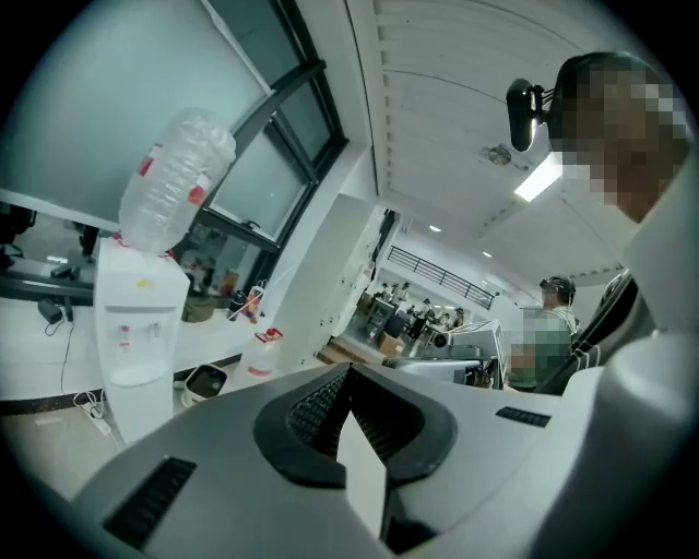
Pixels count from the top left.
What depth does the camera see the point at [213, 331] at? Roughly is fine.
36 inches or so.
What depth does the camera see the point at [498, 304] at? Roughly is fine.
211 inches or so.
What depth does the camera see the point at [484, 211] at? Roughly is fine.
75 inches or so.
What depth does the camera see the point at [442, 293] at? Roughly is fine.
243 inches or so.
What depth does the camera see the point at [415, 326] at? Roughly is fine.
192 inches or so.
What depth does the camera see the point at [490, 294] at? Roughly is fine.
218 inches or so.
